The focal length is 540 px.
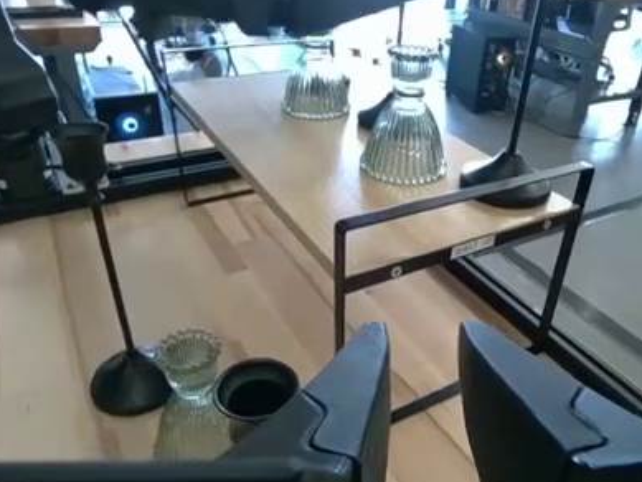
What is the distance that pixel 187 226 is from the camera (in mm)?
634

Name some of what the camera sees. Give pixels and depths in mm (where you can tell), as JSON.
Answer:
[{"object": "clear glass holder", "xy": [406, 131]}, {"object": "raised shelf", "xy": [291, 177], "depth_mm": 412}]

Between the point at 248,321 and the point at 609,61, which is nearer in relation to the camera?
the point at 248,321

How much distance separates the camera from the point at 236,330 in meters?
0.483

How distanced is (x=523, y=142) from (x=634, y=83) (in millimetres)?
1044

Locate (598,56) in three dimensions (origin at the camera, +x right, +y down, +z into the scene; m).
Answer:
(1.631, -1.087, 3.017)

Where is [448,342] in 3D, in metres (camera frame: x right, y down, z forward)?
(0.113, 0.090, 0.465)

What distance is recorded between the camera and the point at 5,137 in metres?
0.598

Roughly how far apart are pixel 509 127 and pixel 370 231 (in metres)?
3.226

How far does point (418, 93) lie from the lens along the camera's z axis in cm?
39.7

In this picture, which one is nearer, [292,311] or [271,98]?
[292,311]

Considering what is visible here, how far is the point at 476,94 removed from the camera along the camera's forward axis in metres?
3.404

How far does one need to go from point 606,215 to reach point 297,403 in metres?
2.697

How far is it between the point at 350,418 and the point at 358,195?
0.330 m

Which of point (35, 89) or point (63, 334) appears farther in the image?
point (35, 89)

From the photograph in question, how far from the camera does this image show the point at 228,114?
0.526m

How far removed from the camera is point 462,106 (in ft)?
11.667

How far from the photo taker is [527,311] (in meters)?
0.471
